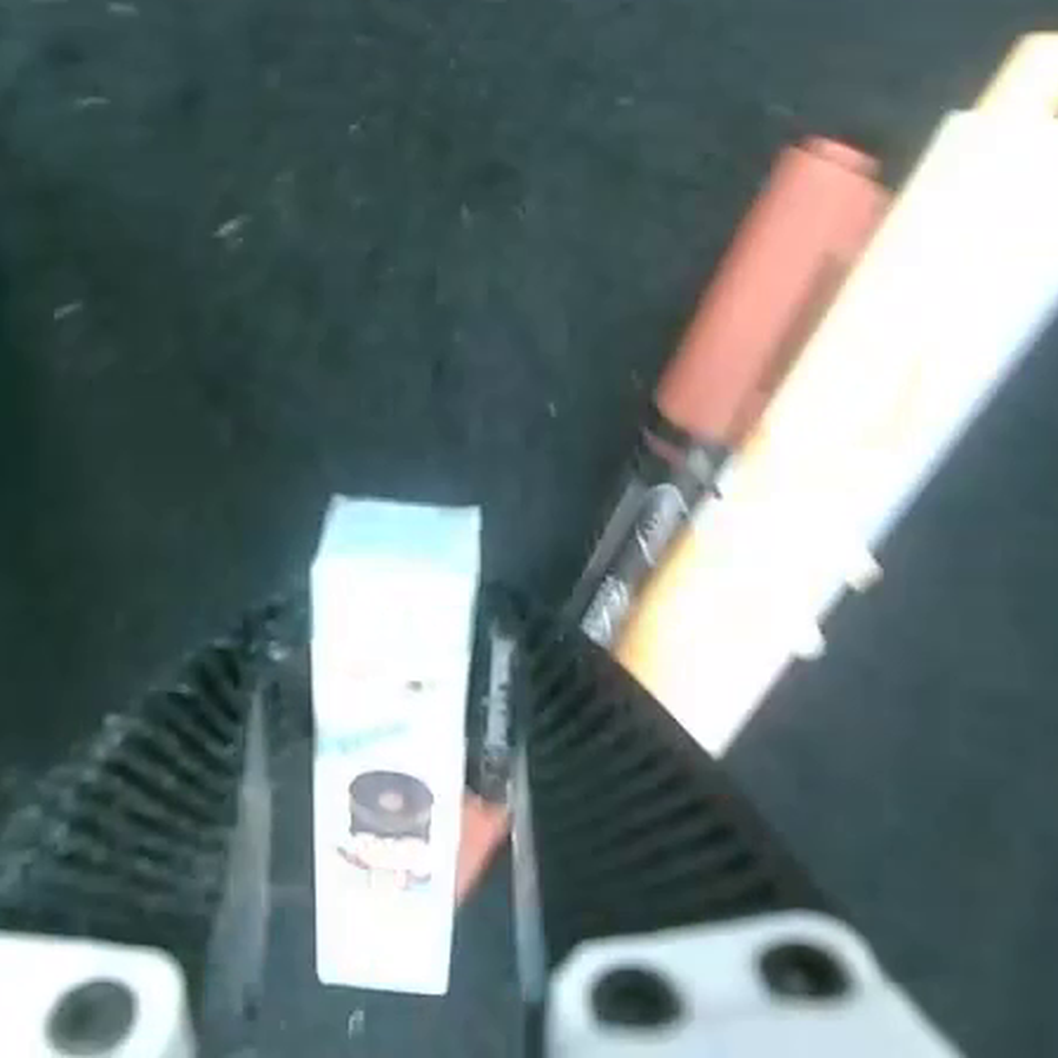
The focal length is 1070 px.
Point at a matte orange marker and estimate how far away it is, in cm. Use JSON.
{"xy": [811, 220], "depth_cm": 13.4}
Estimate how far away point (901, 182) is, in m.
0.144
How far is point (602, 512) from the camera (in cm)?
16.5
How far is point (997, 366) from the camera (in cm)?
14.4
